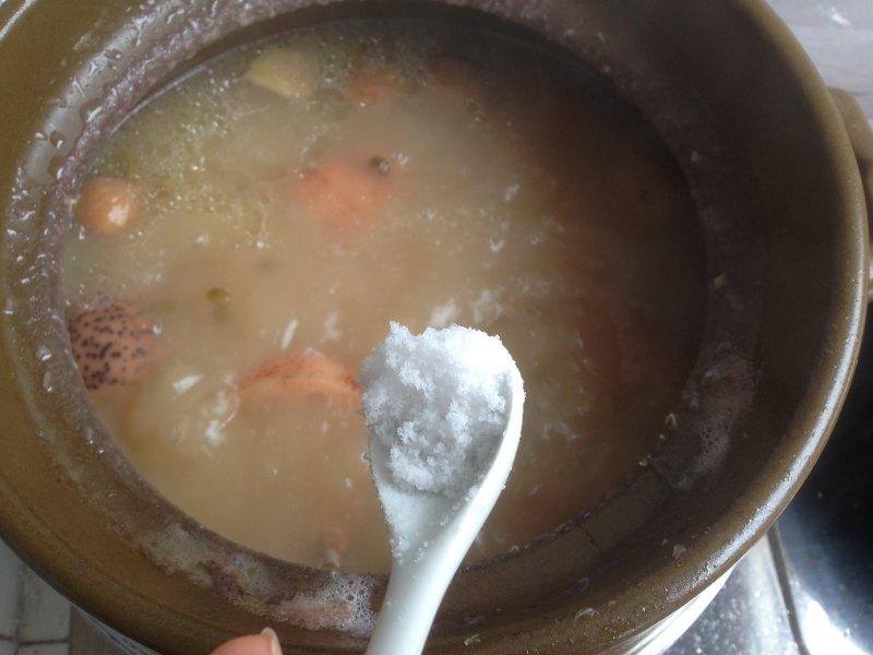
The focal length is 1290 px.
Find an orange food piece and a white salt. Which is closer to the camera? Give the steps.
Orange food piece: pixel (305, 379), depth ≈ 34.5 cm
White salt: pixel (438, 404), depth ≈ 26.7 cm
Comparison: 26.7 < 34.5
Answer: white salt
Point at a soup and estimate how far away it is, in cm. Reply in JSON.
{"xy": [361, 248], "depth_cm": 36.8}
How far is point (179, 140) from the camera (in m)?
0.38
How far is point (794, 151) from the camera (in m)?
0.33
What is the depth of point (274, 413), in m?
0.34
